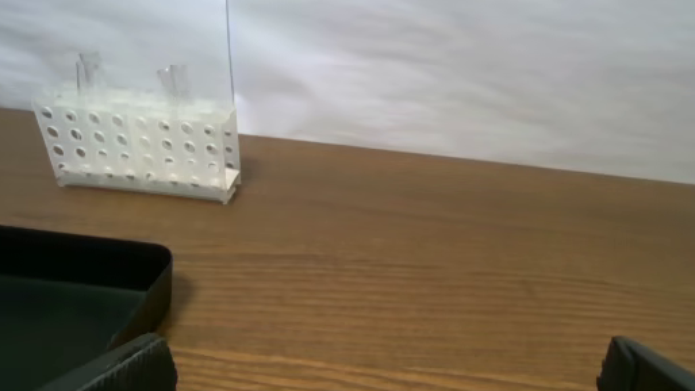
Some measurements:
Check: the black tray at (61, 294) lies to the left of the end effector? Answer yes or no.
yes
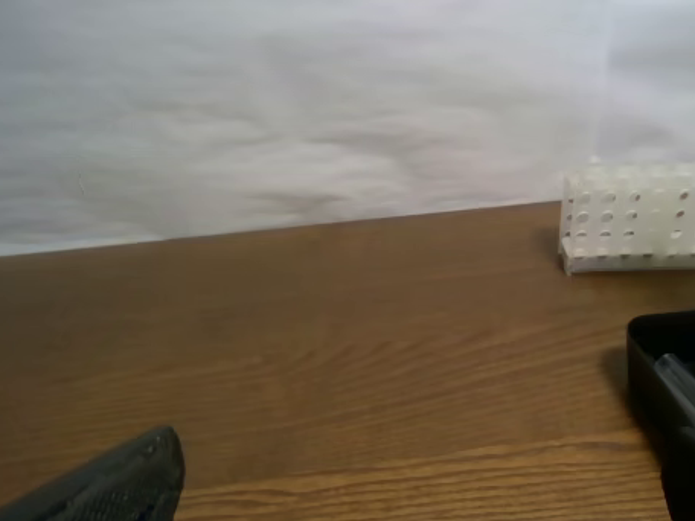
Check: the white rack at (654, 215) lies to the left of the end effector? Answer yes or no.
no
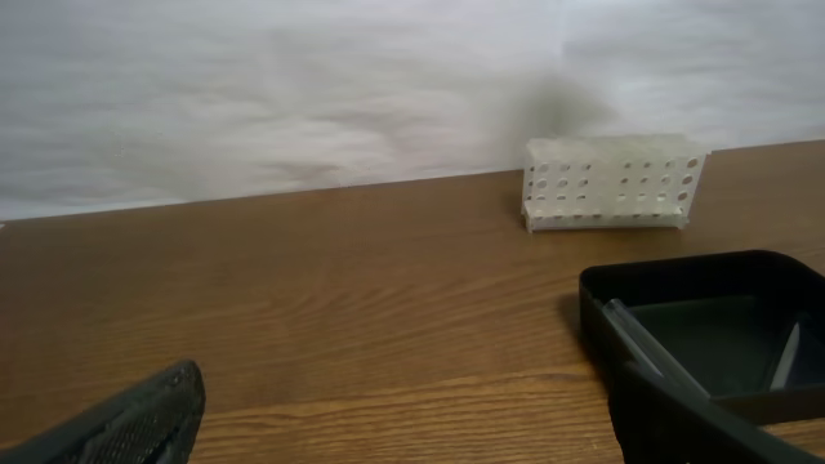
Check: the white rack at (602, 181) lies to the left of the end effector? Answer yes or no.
no
